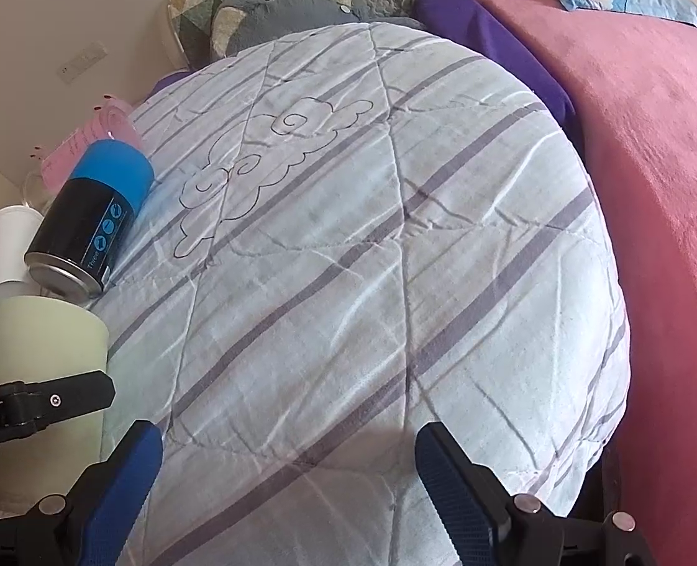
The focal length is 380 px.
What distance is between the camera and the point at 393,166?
0.194 meters

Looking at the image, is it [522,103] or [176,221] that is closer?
[522,103]

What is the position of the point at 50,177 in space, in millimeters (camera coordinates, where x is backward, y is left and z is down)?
(-278, 278, -114)

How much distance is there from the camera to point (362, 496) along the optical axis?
0.369ft

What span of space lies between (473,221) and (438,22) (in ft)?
2.202

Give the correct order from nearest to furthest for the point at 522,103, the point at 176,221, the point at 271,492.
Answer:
the point at 271,492 < the point at 522,103 < the point at 176,221

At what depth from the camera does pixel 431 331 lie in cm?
13.8

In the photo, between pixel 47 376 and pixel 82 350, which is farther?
pixel 82 350

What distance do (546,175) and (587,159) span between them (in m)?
0.355

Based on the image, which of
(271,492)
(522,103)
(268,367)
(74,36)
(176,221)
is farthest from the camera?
(74,36)

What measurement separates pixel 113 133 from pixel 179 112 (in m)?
0.083

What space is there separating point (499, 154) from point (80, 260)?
24.7 cm

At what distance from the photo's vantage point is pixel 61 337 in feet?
0.468

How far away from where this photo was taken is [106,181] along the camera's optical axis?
0.720 feet

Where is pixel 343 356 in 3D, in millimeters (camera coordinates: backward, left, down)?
(-143, 2, 28)

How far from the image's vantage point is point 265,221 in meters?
0.201

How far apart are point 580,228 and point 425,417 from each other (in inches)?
4.30

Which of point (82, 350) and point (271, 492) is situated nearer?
point (271, 492)

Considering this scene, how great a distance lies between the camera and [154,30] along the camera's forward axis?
0.968 m

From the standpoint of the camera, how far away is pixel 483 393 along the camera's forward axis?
122 millimetres

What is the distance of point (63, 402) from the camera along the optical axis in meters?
0.120

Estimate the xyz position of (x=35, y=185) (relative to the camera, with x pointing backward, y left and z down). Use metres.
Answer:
(-0.286, 0.311, -0.113)

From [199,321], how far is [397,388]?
0.103 metres
